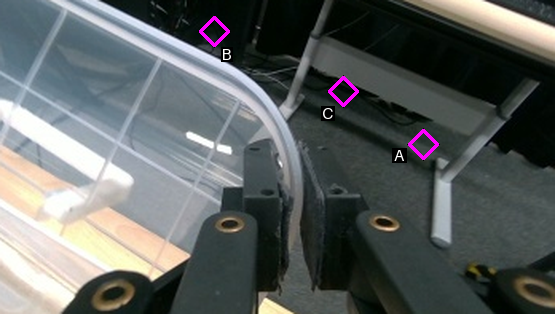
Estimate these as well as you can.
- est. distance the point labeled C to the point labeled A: 1.6 ft
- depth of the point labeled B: 5.9 ft
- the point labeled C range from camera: 6.3 ft
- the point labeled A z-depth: 5.8 ft
